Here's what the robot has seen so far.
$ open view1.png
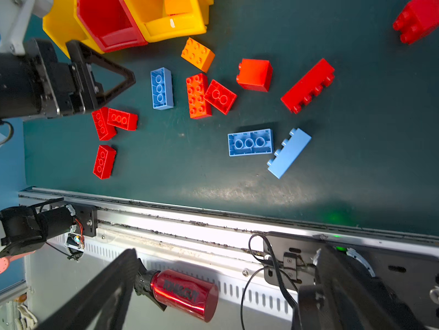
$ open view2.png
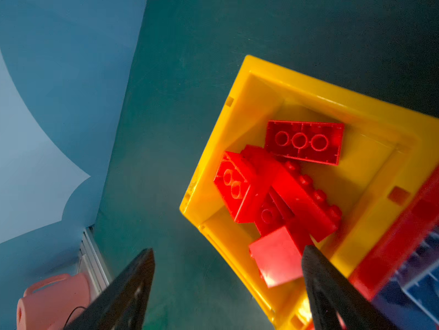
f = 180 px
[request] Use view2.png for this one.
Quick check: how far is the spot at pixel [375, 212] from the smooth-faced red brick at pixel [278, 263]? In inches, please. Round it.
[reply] About 3 inches
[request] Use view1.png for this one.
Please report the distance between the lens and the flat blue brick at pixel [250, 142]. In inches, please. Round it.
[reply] About 11 inches
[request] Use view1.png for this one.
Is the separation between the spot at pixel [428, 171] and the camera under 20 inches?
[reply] Yes
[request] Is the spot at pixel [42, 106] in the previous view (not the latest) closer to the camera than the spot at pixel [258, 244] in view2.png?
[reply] No
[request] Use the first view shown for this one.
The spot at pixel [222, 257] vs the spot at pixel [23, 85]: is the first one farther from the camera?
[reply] Yes
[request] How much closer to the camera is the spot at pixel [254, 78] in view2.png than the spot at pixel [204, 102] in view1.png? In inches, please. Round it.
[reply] 6 inches
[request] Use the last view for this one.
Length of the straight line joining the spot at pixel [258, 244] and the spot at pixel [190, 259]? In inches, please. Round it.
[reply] About 7 inches
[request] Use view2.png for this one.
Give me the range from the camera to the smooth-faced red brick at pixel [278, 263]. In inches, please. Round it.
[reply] About 5 inches
